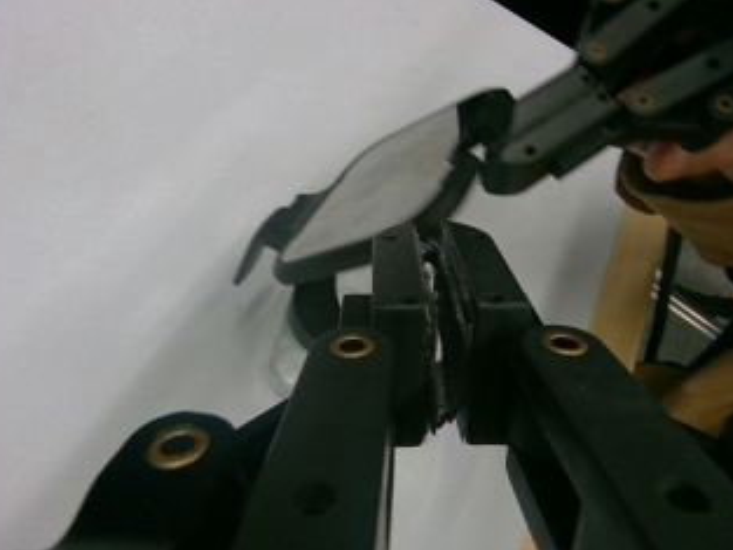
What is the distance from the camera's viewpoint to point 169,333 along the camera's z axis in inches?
9.48

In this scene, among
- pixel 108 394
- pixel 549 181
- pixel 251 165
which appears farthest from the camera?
pixel 549 181

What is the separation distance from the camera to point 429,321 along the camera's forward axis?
0.08m

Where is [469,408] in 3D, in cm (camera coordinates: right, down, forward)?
(1.7, 2.2, 8.3)

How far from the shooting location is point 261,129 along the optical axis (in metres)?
0.32

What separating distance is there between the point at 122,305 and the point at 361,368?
20.4cm

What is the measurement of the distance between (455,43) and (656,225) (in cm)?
22.5

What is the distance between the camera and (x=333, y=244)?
0.16 metres

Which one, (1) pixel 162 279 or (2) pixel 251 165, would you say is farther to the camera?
(2) pixel 251 165

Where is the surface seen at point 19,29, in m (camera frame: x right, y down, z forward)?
(-0.202, -0.143, 0.304)

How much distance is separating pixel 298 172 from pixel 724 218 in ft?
0.76

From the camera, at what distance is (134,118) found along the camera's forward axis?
0.972 ft

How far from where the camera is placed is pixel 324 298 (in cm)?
18.1

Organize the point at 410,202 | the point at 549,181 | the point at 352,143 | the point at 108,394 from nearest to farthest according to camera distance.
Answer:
1. the point at 410,202
2. the point at 108,394
3. the point at 352,143
4. the point at 549,181

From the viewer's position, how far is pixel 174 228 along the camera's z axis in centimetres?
26.8

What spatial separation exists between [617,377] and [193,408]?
0.658 ft

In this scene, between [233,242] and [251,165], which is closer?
[233,242]

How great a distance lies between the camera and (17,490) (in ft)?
0.65

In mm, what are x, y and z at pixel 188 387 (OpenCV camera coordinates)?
(-79, 50, 231)

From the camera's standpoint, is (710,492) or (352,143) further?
(352,143)

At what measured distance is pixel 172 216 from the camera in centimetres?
27.1

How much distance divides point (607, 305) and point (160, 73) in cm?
32.1

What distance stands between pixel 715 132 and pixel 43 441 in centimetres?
26.3
